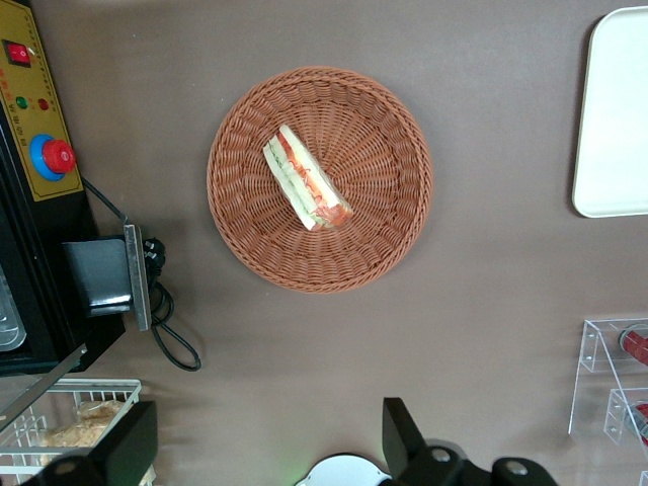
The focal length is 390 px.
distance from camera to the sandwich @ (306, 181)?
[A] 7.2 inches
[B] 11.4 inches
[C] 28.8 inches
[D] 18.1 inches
[D] 18.1 inches

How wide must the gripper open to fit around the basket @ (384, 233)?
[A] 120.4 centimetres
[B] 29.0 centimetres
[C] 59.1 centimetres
[B] 29.0 centimetres

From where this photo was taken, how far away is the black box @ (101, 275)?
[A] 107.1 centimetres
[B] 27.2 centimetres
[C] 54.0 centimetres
[C] 54.0 centimetres

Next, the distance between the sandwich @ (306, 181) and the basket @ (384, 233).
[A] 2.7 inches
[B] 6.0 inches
[B] 6.0 inches

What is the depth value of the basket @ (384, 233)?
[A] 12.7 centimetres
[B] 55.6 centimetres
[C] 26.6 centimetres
[B] 55.6 centimetres

